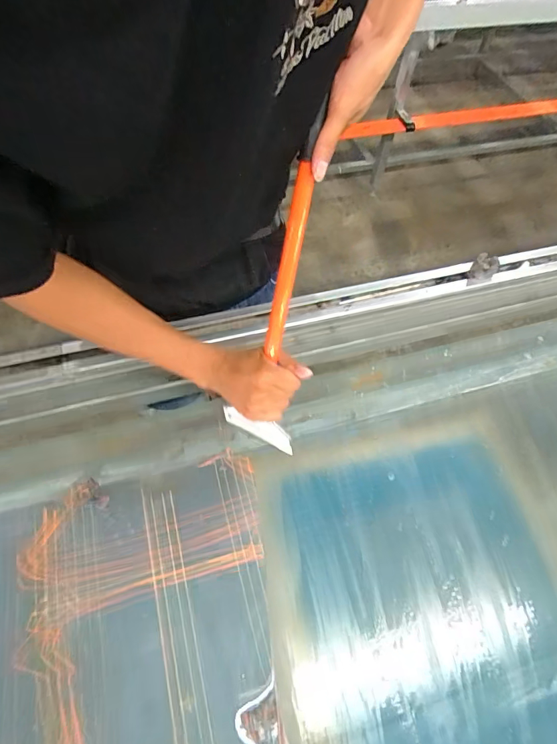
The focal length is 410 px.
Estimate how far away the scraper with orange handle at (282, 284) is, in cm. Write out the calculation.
Edge pixels: (323, 102), (287, 454)
True size ≈ 40.9 cm
Size in the image = √((323 − 287)² + (454 − 102)²) = 354 px
Distance from the camera = focal length × true size / size in the image = 410 × 40.9 / 354 = 47.4 cm
